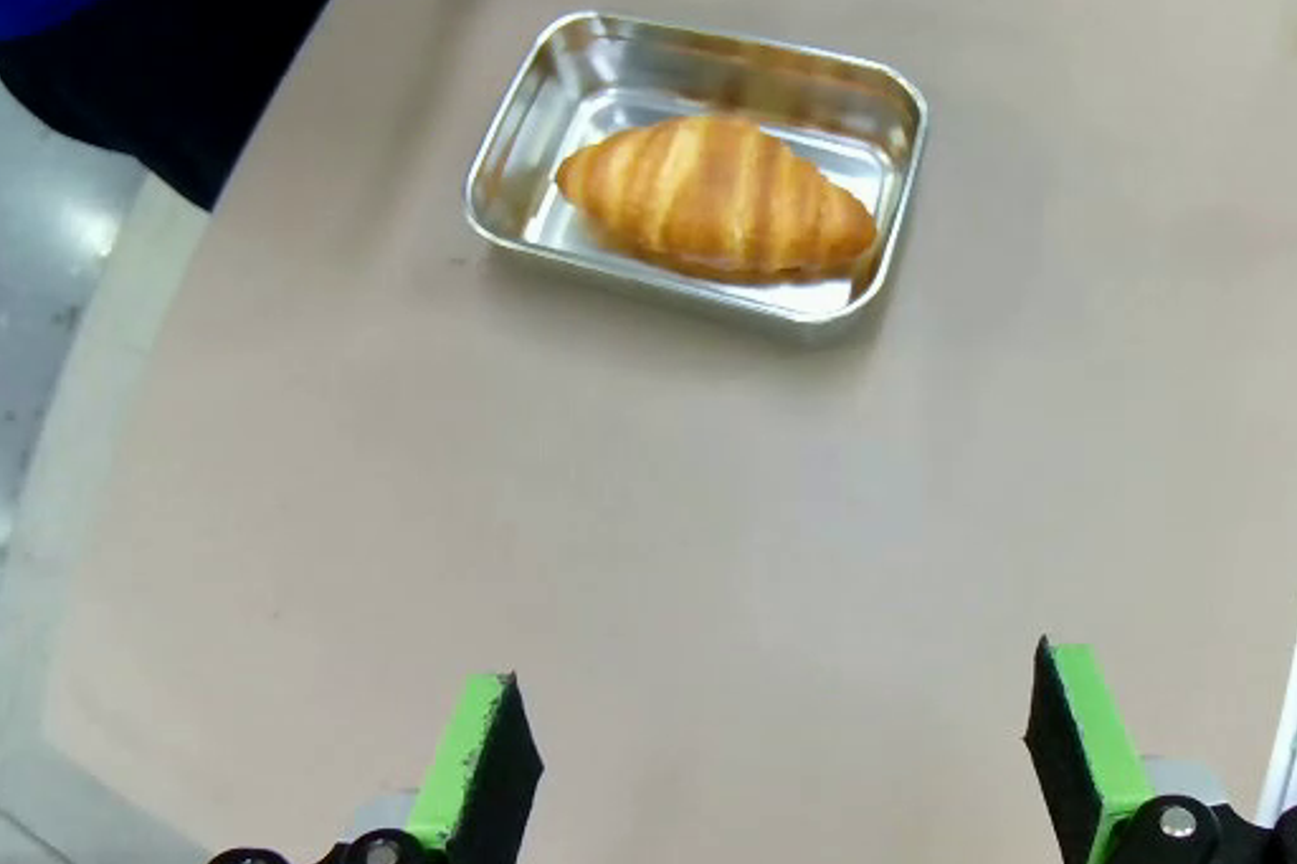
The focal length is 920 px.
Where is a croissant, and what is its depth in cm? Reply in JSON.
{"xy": [705, 196], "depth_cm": 39.1}
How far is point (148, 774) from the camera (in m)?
0.370
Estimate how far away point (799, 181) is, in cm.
39.9
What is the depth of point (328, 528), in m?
0.399
